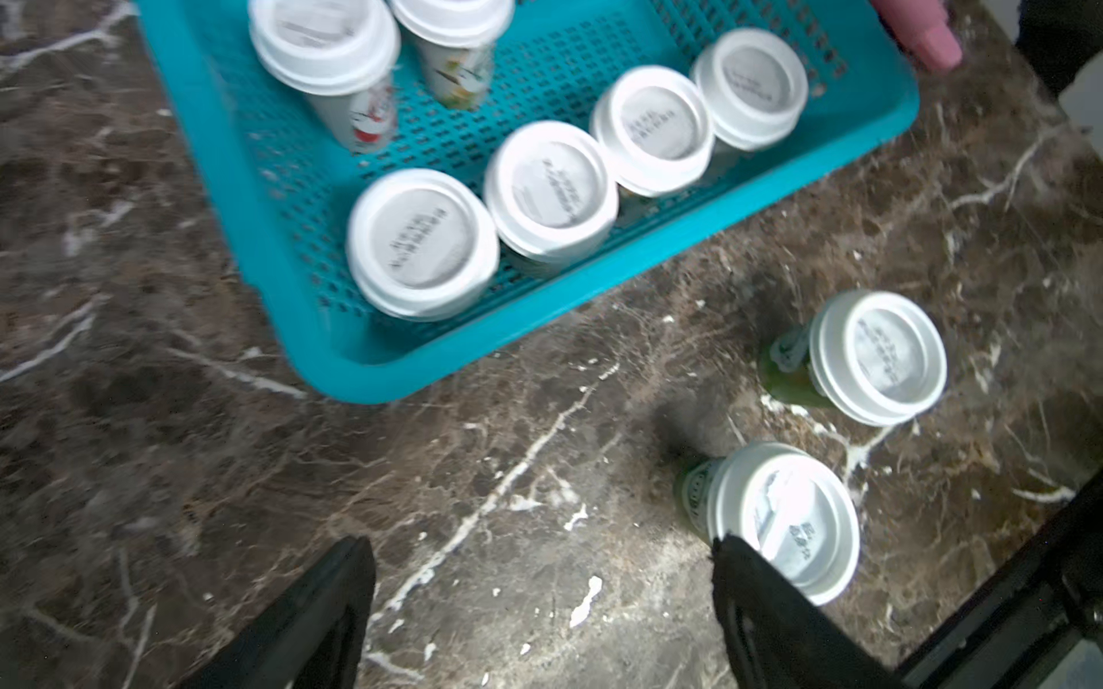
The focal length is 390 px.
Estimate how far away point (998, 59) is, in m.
0.395
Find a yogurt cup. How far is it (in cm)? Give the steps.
Position in the image: (423, 240)
Endpoints: (346, 244), (498, 244)
Span in pixels = 498 - 346 = 152 px
True span ≈ 7.0 cm
Depth = focal length × true span / span in pixels = 390 × 7.0 / 152 = 18.0 cm
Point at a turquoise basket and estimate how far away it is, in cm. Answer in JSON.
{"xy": [285, 180], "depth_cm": 18.8}
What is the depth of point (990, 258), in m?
0.337
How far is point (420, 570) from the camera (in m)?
0.227
